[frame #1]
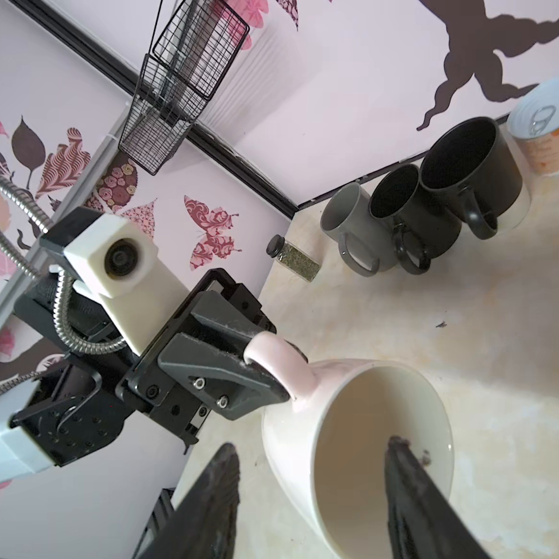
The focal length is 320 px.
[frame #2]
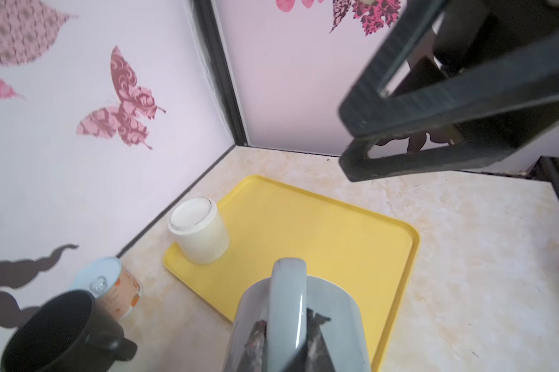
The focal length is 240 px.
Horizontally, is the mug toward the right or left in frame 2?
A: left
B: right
A
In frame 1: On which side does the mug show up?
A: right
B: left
A
